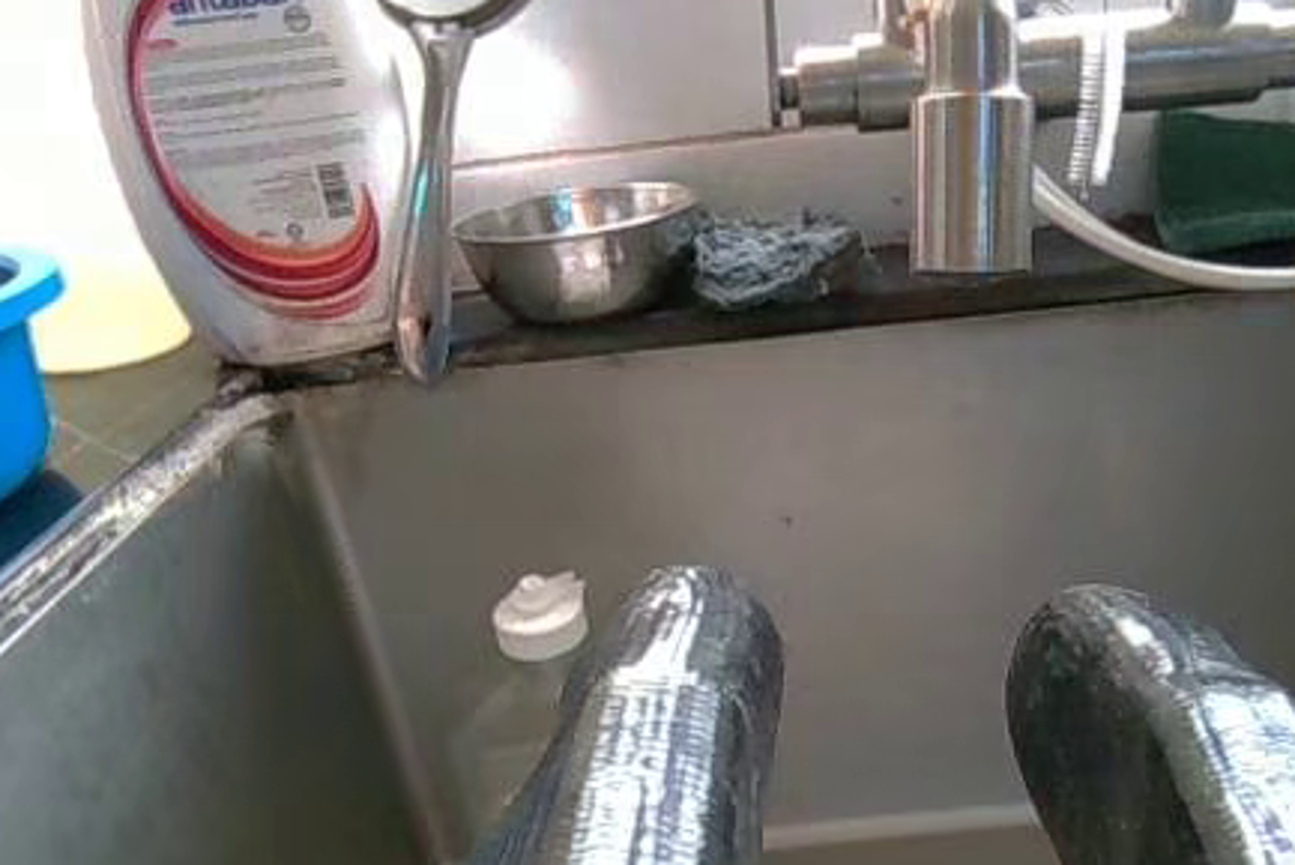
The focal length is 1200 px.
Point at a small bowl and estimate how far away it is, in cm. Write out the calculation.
Position in the image: (581, 252)
Opposite edges: (470, 264), (684, 246)
Size in the image = √((684 − 470)² + (264 − 246)²) = 215 px
Physical size ≈ 7.2 cm
Distance = focal length × physical size ÷ size in the image = 1200 × 7.2 ÷ 215 = 40.2 cm
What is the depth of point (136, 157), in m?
0.37
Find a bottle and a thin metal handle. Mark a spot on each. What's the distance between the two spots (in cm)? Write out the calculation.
Bottle: at (249, 94), depth ≈ 36.8 cm
Thin metal handle: at (423, 294), depth ≈ 40.3 cm
Difference across the image ≈ 6.9 cm
Depth difference = 40.3 − 36.8 = 3.5 cm
Distance = √(difference across the image² + depth difference²) = √(6.9² + 3.5²) = 7.7 cm
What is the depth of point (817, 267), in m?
0.40
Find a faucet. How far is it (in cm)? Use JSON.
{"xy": [973, 79], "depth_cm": 22.0}
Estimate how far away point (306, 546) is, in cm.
41.4
